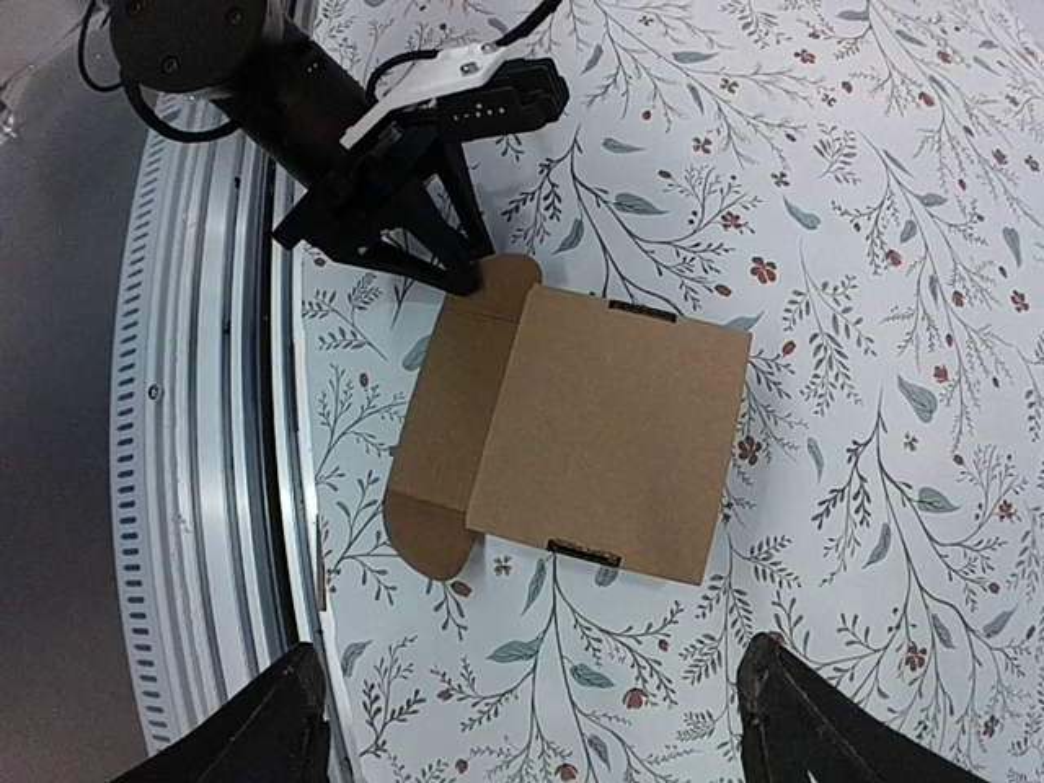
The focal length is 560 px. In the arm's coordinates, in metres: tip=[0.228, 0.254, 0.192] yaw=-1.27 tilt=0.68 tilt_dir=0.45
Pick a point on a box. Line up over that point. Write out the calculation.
Box: pixel (571, 424)
Going straight down, the gripper lands at: (573, 575)
Offset right in the image ≈ 0.003 m
Offset up in the image ≈ 0.068 m
Image right, in the arm's axes = (cos(yaw), sin(yaw)) = (cos(-1.27), sin(-1.27)) = (0.296, -0.955)
Image up, in the arm's axes = (-sin(yaw), cos(yaw)) = (0.955, 0.296)
Move = offset right · image right + offset up · image up = 0.003 · (0.296, -0.955) + 0.068 · (0.955, 0.296) = (0.066, 0.017) m
Goal = tip + move = (0.228, 0.254) + (0.066, 0.017) = (0.294, 0.271) m
Distance to move = √(0.066² + 0.017²) = 0.068 m
Lined up before the move (within 0.02 m)? 0.068 ≥ 0.02, so no
